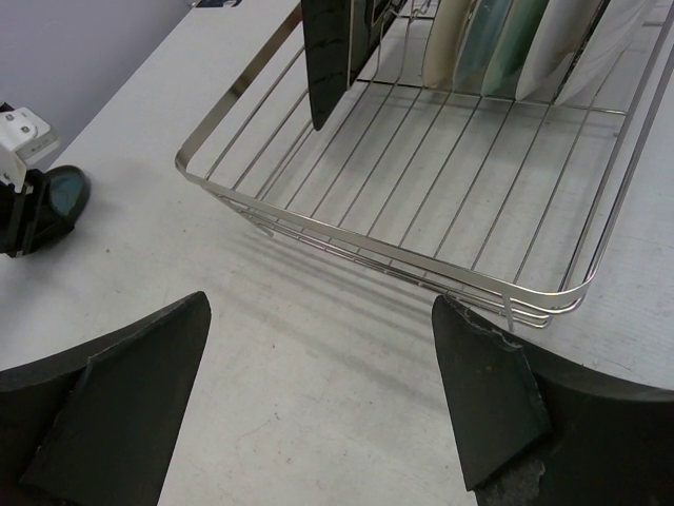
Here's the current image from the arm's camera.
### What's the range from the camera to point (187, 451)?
It's about 33 centimeters away.

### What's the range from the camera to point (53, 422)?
It's about 7 centimeters away.

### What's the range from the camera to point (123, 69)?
It's about 72 centimeters away.

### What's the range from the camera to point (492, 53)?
It's about 29 centimeters away.

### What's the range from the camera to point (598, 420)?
It's about 6 centimeters away.

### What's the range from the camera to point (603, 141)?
It's about 34 centimeters away.

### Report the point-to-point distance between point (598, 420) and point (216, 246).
Best guess: 41 centimeters.

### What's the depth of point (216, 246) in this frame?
43 centimeters, roughly.

